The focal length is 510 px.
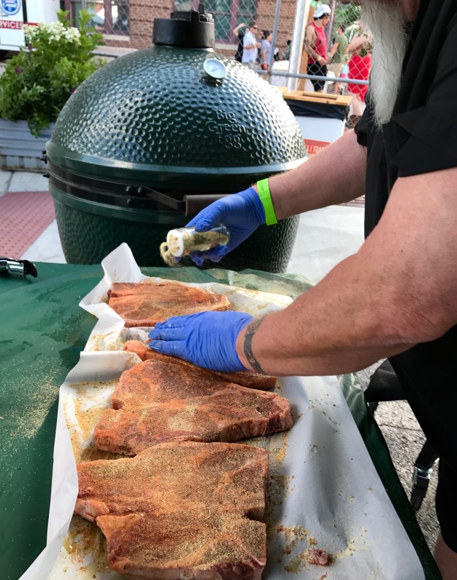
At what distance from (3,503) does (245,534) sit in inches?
20.9

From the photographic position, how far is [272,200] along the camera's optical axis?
2.03 m

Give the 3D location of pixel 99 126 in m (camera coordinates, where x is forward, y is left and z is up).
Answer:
(2.24, 0.56, 0.71)

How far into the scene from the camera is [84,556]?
3.35 feet

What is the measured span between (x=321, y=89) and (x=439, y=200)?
27.9 ft

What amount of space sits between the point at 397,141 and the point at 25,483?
1117mm

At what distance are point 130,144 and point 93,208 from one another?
1.16 feet

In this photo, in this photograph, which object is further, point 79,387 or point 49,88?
point 49,88

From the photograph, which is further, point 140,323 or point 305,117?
point 305,117

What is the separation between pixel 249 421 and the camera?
1.37 m

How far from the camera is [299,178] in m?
1.97

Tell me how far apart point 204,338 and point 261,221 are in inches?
30.0

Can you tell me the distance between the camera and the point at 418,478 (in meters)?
2.03

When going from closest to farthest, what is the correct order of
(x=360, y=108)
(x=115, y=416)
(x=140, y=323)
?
(x=115, y=416) → (x=140, y=323) → (x=360, y=108)

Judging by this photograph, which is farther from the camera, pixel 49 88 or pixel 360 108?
pixel 360 108

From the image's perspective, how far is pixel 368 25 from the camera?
1243 mm

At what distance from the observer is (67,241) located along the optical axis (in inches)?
104

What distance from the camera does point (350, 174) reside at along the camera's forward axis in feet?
6.18

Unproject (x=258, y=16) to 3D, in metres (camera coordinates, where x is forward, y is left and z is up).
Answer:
(14.33, -0.84, 7.62)

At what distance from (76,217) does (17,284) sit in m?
0.49

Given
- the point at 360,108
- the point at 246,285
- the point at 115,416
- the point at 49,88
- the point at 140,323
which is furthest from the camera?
the point at 360,108

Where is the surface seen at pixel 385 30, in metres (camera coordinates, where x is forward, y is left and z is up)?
(1.18, -0.36, 0.60)

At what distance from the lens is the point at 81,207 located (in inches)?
93.7
